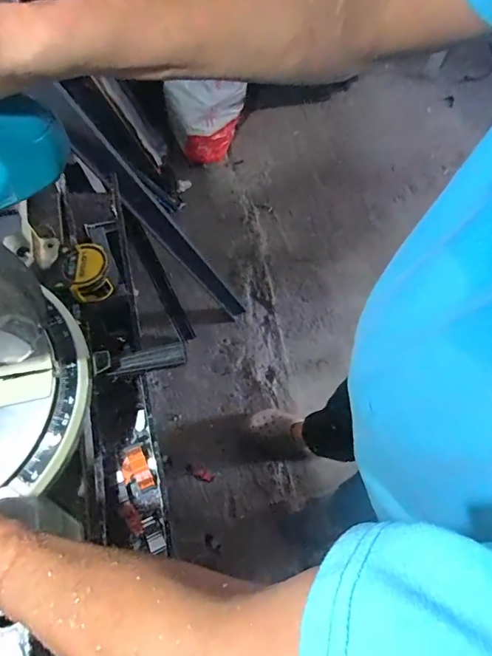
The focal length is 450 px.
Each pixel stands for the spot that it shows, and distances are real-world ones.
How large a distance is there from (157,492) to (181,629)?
377 mm

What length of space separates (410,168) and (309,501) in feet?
4.486

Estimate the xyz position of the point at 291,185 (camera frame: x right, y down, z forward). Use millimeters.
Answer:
(186, -583, 1852)

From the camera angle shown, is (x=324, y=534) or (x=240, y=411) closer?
(x=324, y=534)

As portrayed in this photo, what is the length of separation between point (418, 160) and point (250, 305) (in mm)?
973

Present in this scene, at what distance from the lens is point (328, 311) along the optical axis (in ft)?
5.239

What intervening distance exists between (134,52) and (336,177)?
171.9 centimetres

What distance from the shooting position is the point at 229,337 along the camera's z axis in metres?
1.519

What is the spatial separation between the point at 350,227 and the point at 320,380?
0.702 metres

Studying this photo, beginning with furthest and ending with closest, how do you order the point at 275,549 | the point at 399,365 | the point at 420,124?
the point at 420,124, the point at 275,549, the point at 399,365

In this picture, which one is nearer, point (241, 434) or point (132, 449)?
point (132, 449)

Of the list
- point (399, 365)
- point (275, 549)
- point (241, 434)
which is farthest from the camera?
point (241, 434)

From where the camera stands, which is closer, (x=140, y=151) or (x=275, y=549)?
(x=275, y=549)

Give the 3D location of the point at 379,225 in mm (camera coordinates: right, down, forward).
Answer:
(537, -412, 1820)

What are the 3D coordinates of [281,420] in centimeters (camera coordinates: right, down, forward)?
(10.7, 28.2, 137.7)

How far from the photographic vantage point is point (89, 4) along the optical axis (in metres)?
0.269

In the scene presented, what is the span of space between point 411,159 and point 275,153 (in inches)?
22.32

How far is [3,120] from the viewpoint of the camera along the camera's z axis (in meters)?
0.290

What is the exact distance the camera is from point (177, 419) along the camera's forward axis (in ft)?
4.526

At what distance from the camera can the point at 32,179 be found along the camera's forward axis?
33.5cm

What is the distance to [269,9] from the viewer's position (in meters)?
0.295

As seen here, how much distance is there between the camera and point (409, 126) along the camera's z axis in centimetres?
186.9

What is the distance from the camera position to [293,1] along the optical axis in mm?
297
